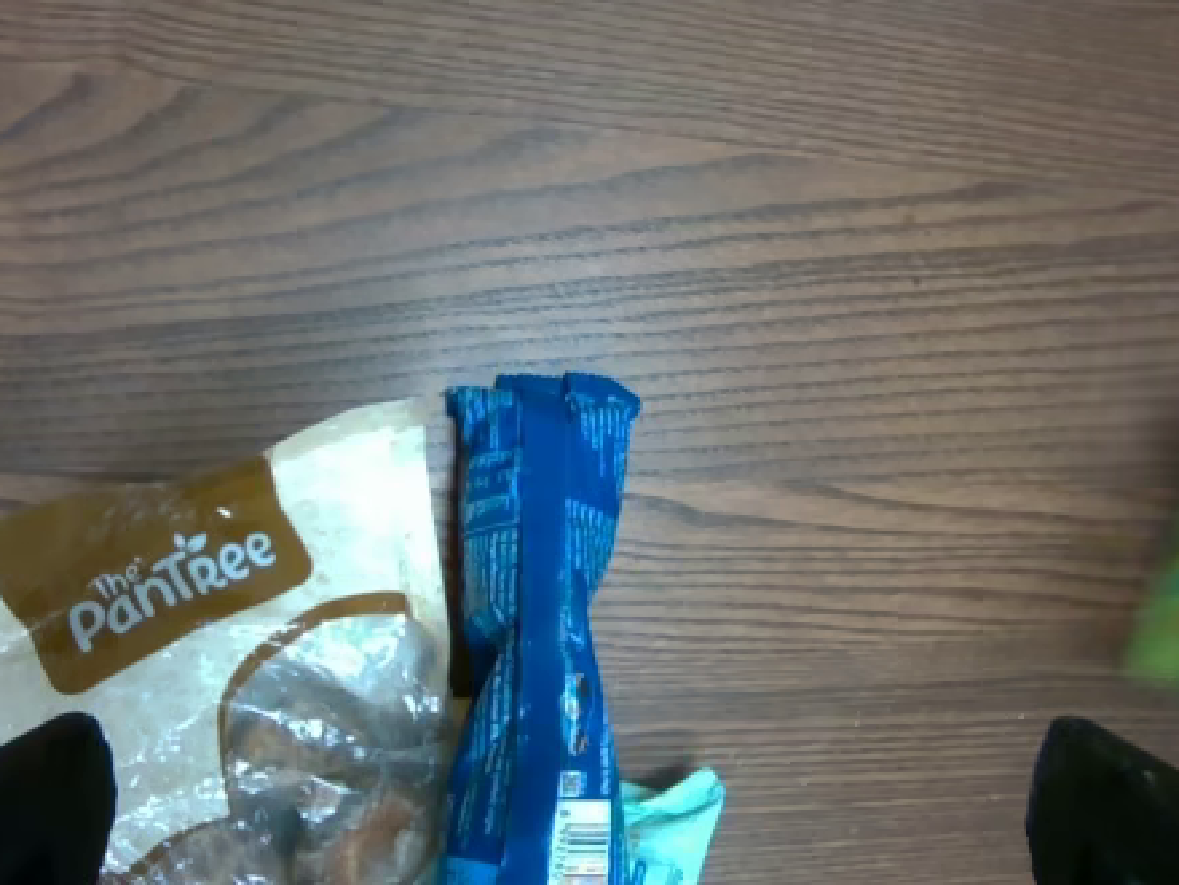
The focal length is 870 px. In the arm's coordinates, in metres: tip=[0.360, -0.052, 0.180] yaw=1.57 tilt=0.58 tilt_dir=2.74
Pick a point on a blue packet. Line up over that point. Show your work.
Blue packet: at (534, 883)
Spot straight below the gripper: (416, 618)
Offset right in the image ≈ 0.026 m
Offset up in the image ≈ -0.060 m
Image right, in the arm's axes = (cos(yaw), sin(yaw)) = (cos(1.57), sin(1.57)) = (0.001, 1.000)
Image up, in the arm's axes = (-sin(yaw), cos(yaw)) = (-1.000, 0.001)
Move = offset right * image right + offset up * image up = 0.026 * (0.001, 1.000) + (-0.060) * (-1.000, 0.001) = (0.060, 0.026) m
Goal = tip + move = (0.360, -0.052) + (0.060, 0.026) = (0.420, -0.026) m
Distance to move = sqrt(0.060^2 + 0.026^2) = 0.065 m
Lined up before moving (within 0.02 m)? 0.065 >= 0.02, so no
